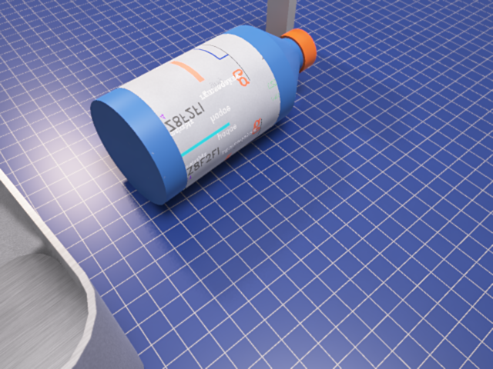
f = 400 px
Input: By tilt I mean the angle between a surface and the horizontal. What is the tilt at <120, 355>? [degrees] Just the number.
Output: 90
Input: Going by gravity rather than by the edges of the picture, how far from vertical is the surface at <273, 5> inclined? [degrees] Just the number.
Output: 0
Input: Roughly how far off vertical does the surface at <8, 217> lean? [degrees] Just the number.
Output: 0
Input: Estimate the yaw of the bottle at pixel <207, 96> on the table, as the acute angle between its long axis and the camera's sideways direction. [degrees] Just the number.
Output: 46
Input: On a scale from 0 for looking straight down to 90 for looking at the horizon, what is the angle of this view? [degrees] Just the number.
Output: 39
